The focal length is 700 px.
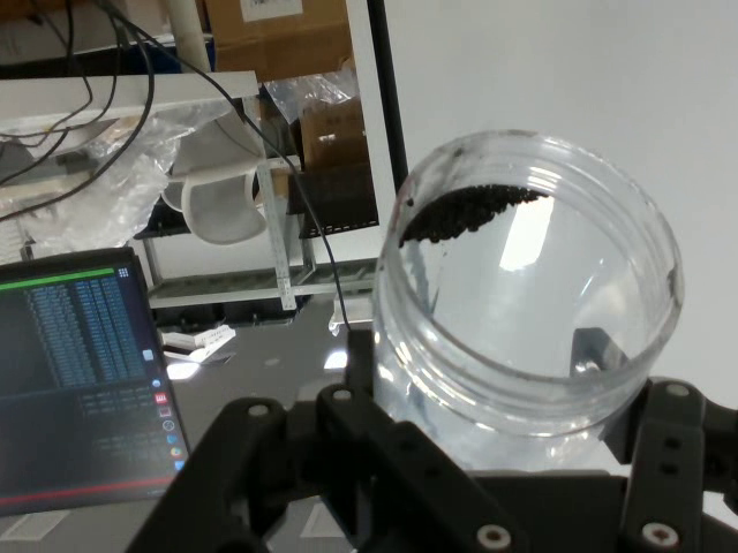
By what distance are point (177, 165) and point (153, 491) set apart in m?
1.399

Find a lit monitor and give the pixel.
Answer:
(74, 369)

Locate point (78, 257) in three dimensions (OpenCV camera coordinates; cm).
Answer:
(-35.0, -2.2, 84.7)

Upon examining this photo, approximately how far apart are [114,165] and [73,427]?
93.1 centimetres

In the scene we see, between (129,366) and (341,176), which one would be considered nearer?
(129,366)

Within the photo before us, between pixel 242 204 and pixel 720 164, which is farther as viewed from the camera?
pixel 242 204

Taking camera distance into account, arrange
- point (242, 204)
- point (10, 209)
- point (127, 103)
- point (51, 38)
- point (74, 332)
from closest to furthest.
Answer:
point (127, 103) < point (74, 332) < point (51, 38) < point (10, 209) < point (242, 204)

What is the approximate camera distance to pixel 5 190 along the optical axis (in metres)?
1.578

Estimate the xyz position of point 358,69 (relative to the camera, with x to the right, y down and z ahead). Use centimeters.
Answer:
(-1.6, -28.0, 94.9)

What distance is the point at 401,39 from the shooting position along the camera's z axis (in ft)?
3.128

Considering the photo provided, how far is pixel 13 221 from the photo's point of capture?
1.785 m

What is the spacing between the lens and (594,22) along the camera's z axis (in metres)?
0.894

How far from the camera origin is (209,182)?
2.284 meters

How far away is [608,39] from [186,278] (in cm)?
315.7

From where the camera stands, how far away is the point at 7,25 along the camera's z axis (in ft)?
3.533

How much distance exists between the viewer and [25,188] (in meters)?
1.589

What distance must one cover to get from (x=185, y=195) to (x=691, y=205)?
171.4 cm

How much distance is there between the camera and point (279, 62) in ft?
3.873
